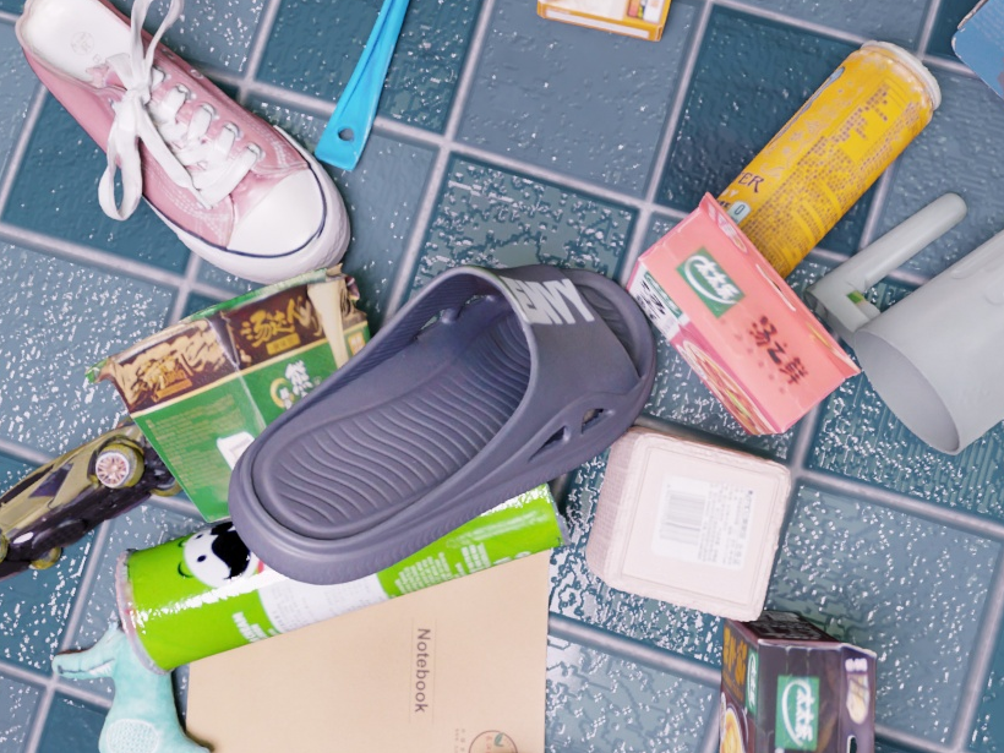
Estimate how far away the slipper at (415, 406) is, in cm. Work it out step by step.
Edges: (231, 519), (636, 303)
Real size across the line of sight ≈ 22.5 cm
Apparent size = √((636 − 231)² + (519 − 303)²) = 459 px
Focal length ≈ 1120 px
Distance = focal length × real size ÷ apparent size = 1120 × 22.5 ÷ 459 = 54.9 cm
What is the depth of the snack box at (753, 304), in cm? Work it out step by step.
Edges: (660, 237), (808, 411)
Real size across the line of sight ≈ 11.9 cm
Apparent size = √((808 − 660)² + (411 − 237)²) = 228 px
Distance = focal length × real size ÷ apparent size = 1120 × 11.9 ÷ 228 = 58.5 cm
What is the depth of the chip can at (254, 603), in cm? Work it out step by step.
Edges: (119, 620), (547, 485)
Real size across the line of sight ≈ 24.4 cm
Apparent size = √((547 − 119)² + (620 − 485)²) = 449 px
Distance = focal length × real size ÷ apparent size = 1120 × 24.4 ÷ 449 = 60.9 cm
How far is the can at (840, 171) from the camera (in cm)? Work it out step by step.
Edges: (918, 59), (750, 241)
Real size across the line of sight ≈ 13.7 cm
Apparent size = √((918 − 750)² + (241 − 59)²) = 248 px
Distance = focal length × real size ÷ apparent size = 1120 × 13.7 ÷ 248 = 61.9 cm
